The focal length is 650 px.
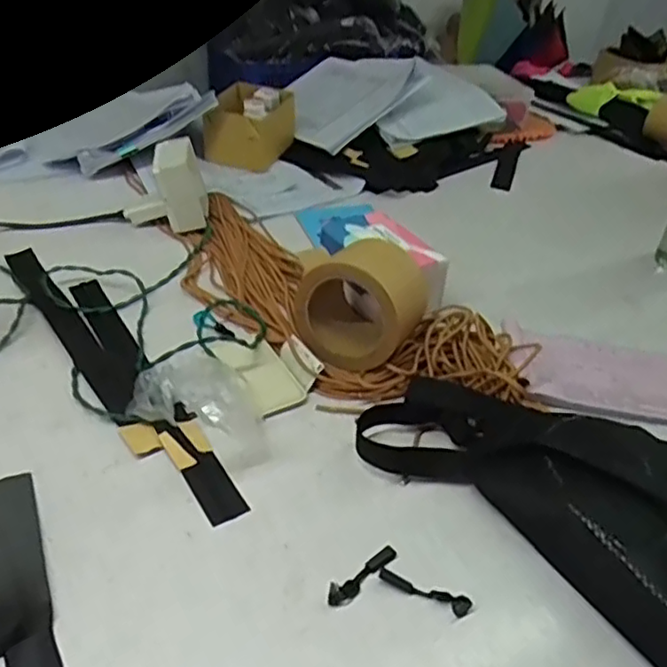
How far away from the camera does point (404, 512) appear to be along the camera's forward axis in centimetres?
48.7

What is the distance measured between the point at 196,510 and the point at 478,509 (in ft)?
0.701

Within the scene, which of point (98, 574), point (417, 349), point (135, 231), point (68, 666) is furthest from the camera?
point (135, 231)

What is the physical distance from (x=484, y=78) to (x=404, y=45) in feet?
3.790

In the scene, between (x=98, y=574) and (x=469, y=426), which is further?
(x=469, y=426)

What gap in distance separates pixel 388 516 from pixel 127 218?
508mm

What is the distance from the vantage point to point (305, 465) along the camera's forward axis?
0.522m

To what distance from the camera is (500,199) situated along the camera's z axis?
966 mm

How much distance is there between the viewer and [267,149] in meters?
0.949

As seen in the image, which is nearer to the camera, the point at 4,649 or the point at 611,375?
the point at 4,649

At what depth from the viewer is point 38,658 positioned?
383mm

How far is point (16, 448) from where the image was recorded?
0.507 meters

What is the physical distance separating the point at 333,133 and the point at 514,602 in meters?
0.736

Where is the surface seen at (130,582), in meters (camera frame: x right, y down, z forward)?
(-0.135, 0.166, 0.431)

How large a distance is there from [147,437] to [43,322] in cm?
19.3

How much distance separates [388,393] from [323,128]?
567 millimetres

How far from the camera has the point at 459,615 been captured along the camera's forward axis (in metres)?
0.427

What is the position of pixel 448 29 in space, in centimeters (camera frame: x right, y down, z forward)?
(44.5, -117.8, 250.5)

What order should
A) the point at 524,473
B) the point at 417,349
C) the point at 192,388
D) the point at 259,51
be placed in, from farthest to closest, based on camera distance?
the point at 259,51, the point at 417,349, the point at 192,388, the point at 524,473

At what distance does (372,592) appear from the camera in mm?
436

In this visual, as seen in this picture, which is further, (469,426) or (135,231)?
(135,231)

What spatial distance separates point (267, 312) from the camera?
663mm

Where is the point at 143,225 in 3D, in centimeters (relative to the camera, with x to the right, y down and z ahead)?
(-23.4, -13.2, 79.3)
